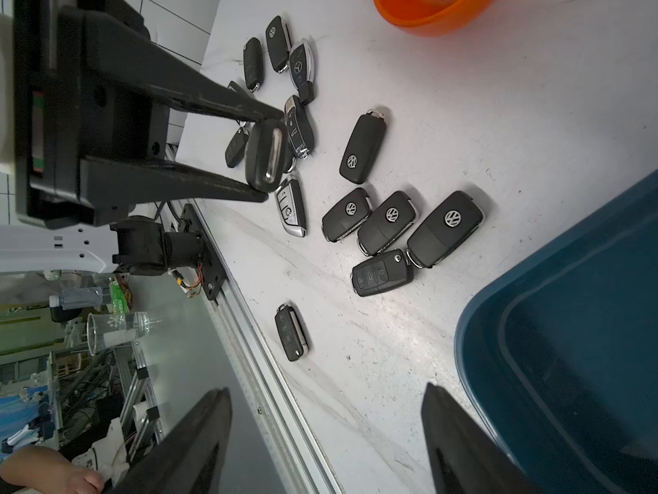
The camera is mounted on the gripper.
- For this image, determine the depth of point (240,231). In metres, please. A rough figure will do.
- 0.46 m
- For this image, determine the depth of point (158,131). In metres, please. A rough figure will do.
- 0.16 m
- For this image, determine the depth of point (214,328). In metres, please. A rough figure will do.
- 0.52 m
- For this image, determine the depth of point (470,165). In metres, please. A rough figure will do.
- 0.24 m
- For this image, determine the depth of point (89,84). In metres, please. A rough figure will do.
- 0.11 m
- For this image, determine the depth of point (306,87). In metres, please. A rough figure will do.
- 0.34 m
